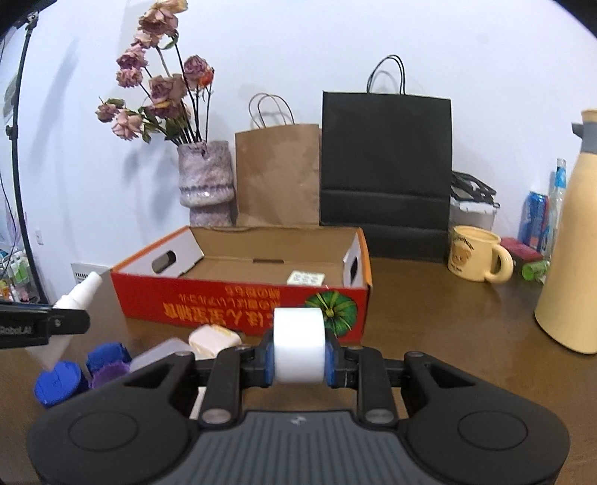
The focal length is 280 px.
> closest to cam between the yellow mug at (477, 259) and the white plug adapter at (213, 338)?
the white plug adapter
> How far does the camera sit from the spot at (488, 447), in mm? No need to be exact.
37 mm
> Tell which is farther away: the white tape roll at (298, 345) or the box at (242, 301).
the box
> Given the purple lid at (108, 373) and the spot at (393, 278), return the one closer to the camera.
the purple lid at (108, 373)
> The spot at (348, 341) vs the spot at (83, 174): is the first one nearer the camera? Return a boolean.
true
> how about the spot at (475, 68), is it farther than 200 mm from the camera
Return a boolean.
true
